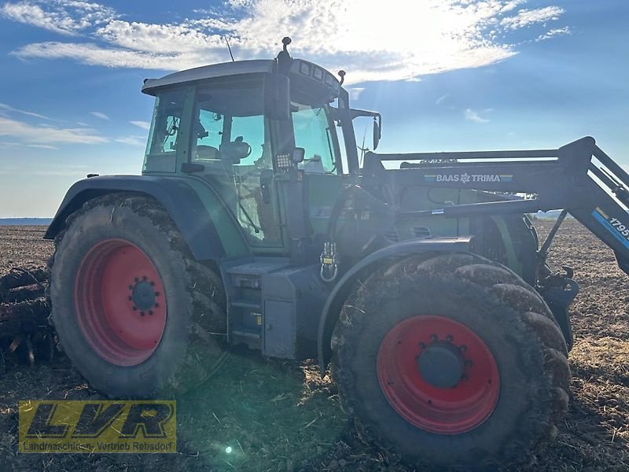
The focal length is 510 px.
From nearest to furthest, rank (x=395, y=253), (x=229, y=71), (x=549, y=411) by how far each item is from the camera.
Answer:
(x=549, y=411) < (x=395, y=253) < (x=229, y=71)

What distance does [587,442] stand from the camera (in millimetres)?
3545

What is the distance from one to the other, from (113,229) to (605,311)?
20.7ft

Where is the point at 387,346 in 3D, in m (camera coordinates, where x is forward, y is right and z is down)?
(3.46, 0.49, 0.75)

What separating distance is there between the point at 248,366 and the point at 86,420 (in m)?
1.54

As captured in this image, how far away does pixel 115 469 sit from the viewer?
349 cm

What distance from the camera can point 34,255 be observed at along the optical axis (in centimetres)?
1479

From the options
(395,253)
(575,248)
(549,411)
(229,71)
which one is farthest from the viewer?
(575,248)

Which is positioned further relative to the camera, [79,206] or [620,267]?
[79,206]

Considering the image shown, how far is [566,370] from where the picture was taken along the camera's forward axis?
302cm

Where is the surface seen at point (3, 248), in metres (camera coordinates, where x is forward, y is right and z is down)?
(17.28, -10.55, 0.41)

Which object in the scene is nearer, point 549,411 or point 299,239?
point 549,411

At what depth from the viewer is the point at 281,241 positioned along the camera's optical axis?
458cm

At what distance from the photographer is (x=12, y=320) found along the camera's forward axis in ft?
16.7

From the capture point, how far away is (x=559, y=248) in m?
15.1

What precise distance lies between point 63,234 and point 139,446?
2.29 metres

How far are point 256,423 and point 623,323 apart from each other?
498 centimetres

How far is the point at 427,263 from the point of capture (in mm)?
3318

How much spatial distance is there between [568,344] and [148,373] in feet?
11.7

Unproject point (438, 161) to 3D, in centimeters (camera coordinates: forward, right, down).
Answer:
(464, 113, -68)

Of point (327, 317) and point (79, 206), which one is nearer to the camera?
point (327, 317)

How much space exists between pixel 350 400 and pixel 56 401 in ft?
8.94

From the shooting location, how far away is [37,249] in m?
16.7
